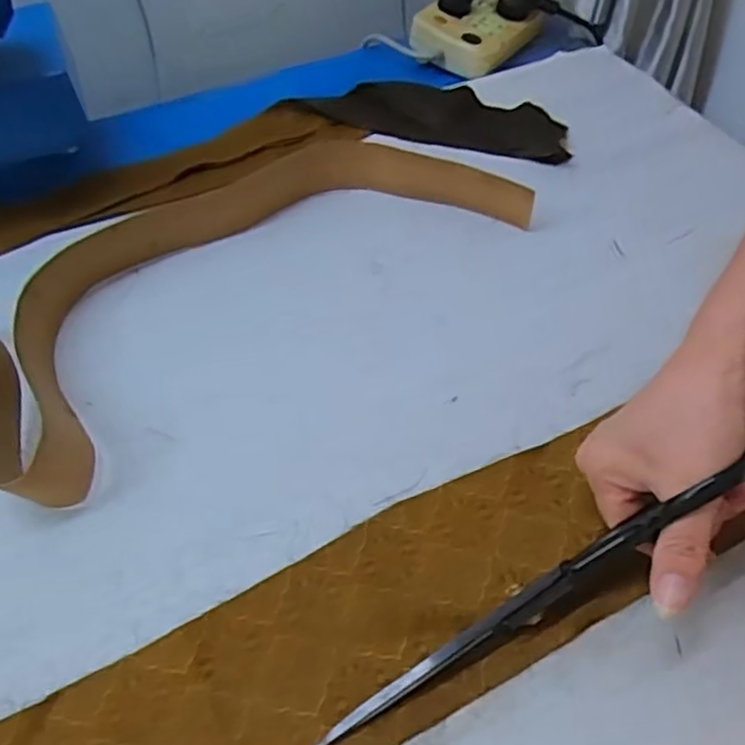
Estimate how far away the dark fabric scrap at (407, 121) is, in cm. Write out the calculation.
Edge pixels: (279, 103), (568, 149)
Real size ≈ 28.6 cm
Apparent size = √((568 − 279)² + (149 − 103)²) = 293 px
Focal length ≈ 690 px
Distance = focal length × real size ÷ apparent size = 690 × 28.6 ÷ 293 = 67.4 cm
